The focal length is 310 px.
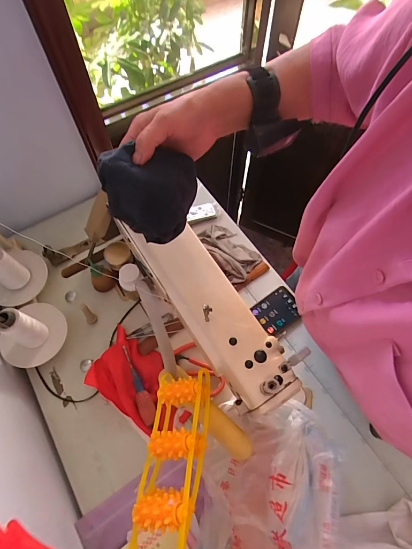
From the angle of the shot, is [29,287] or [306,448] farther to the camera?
[29,287]

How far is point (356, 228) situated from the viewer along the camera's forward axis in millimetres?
281

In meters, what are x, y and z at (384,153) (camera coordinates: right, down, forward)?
(0.141, -0.096, 0.245)

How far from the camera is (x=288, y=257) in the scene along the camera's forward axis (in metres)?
1.46

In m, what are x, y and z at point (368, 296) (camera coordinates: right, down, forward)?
(0.147, 0.020, 0.281)

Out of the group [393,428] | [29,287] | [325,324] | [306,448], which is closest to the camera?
[393,428]

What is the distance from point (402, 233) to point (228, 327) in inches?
9.42

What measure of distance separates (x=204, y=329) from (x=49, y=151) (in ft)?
1.84

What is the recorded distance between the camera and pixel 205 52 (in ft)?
3.71

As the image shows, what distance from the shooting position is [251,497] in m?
0.41

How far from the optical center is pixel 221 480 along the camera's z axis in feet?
1.40

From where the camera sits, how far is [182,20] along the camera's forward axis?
3.356ft

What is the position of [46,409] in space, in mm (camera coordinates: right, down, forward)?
(-290, 246, 566)

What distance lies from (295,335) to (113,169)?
454 mm

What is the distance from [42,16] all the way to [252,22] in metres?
0.60

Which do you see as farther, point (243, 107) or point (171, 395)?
point (171, 395)

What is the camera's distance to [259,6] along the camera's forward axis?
78.6 cm

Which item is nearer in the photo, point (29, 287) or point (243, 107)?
point (243, 107)

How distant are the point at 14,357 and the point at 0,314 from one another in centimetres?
10.1

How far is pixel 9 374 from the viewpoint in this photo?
0.55 m

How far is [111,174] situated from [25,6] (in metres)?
0.35

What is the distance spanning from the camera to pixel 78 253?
70.4 centimetres

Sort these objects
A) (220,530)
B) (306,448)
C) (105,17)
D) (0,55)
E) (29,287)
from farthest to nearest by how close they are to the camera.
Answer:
1. (105,17)
2. (29,287)
3. (0,55)
4. (306,448)
5. (220,530)
